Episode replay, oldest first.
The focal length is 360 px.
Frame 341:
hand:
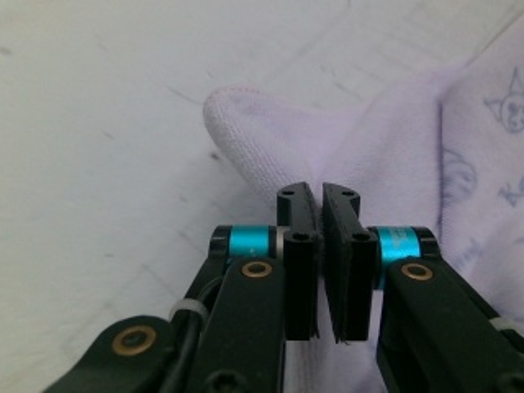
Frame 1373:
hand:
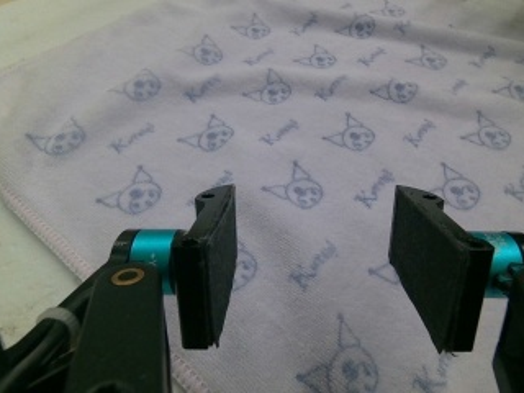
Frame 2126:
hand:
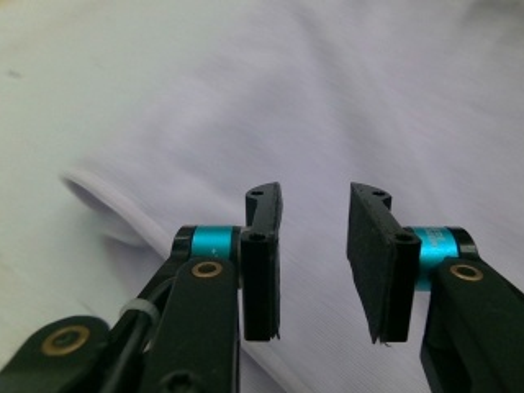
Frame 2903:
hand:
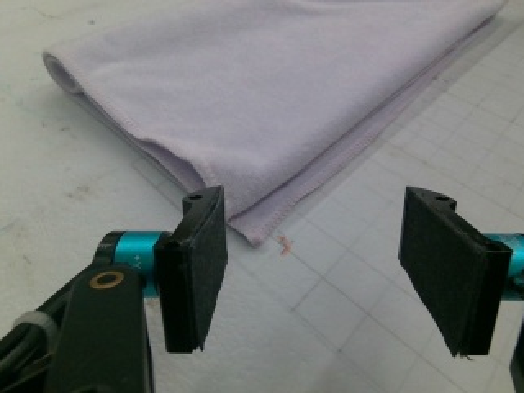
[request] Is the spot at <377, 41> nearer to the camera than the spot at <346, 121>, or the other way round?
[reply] the spot at <346, 121>
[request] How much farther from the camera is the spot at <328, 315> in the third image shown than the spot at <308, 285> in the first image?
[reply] 6.4 centimeters
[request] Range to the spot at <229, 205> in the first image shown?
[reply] 16.2 centimeters
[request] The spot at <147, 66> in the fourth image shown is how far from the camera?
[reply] 23.8 centimeters
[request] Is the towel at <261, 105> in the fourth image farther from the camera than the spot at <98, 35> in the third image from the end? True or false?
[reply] false
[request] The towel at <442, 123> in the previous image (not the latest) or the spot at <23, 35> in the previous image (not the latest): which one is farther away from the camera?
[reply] the spot at <23, 35> in the previous image (not the latest)
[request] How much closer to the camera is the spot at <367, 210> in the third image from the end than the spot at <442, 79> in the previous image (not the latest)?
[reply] 6.6 centimeters
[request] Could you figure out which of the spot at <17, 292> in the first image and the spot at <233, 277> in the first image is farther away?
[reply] the spot at <17, 292> in the first image
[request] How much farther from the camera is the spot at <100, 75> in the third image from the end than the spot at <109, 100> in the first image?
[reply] 4.4 centimeters
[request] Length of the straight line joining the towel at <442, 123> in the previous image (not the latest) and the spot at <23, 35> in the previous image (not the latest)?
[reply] 30.7 centimeters
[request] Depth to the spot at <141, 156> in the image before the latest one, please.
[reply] 20.1 centimeters
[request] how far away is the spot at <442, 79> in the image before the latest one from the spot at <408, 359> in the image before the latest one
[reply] 18.8 centimeters
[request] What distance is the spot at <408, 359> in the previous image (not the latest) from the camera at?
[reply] 13.6 centimeters
